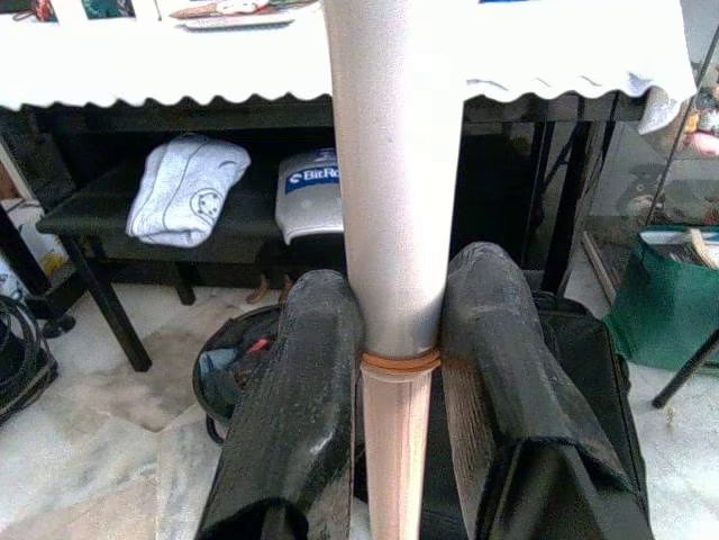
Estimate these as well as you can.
Q1. Along the viewing direction, how far away is the surface at (537, 178) (cm)?
A1. 92.4

Q2. Is it the case that the broom handle at (394, 224) lies farther from the camera than the surface at (325, 199)? Return a boolean.
A2. False

Q3. Distance between the broom handle at (394, 224) and the surface at (325, 199) please
Report lengths in cm.
A3. 69.0

